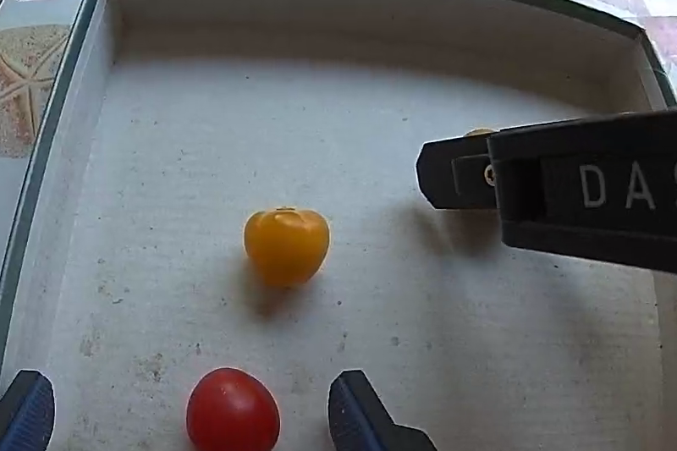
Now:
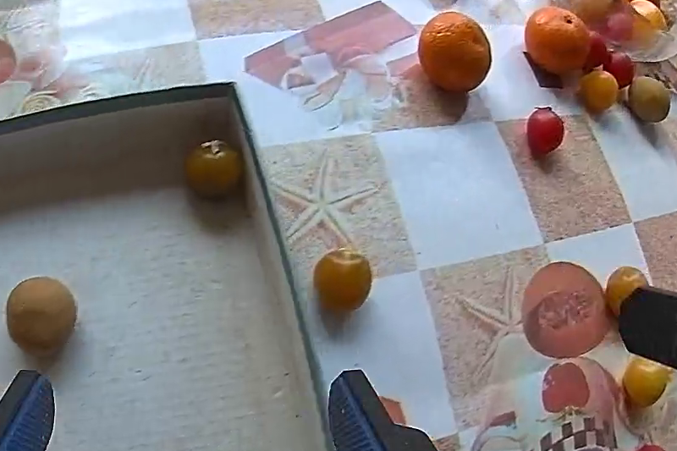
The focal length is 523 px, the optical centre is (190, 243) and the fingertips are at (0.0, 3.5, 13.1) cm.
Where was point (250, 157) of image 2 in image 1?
[657, 96]
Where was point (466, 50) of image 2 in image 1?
out of view
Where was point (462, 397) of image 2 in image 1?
out of view
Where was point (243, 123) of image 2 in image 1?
[652, 66]
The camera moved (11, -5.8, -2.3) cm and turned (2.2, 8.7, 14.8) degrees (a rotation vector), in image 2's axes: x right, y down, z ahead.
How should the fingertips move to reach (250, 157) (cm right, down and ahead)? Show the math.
Same point in image 1: (657, 96)
Lens distortion: too large to triangulate
Depth ≈ 17.6 cm
Right of the camera = (x − centre x) × depth ÷ focal length = (250 − 190) × 17.6 ÷ 523 = 2.0 cm
Down from the camera = (y − centre y) × depth ÷ focal length = (157 − 243) × 17.6 ÷ 523 = -2.9 cm
From the fingertips = (right, down, depth) − fingertips = (2.0, -2.9, 17.6) − (0.0, 3.5, 13.1) = (2.0, -6.4, 4.5) cm
Is that point where the fingertips would close? no
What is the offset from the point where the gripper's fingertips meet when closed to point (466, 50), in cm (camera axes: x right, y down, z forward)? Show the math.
Same point in image 1: out of view, so can't triangulate
Depth ≈ 19.4 cm
Right of the camera ≈ 12.0 cm
Down from the camera ≈ -8.4 cm
From the fingertips = (right, down, depth) − fingertips = (12.0, -8.4, 19.4) − (0.0, 3.5, 13.1) = (12.0, -11.9, 6.3) cm
Is that point where the fingertips would close? no
